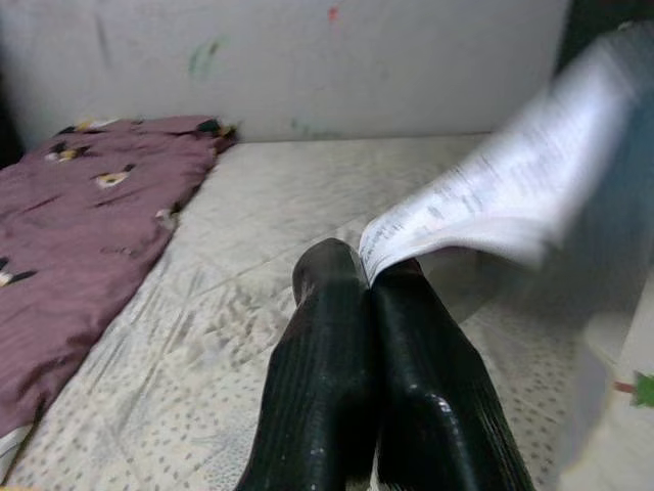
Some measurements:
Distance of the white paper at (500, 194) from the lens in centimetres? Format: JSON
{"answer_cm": 9.2}
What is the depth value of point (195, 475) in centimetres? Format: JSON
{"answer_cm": 45.2}
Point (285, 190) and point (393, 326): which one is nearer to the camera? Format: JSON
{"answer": "point (393, 326)"}
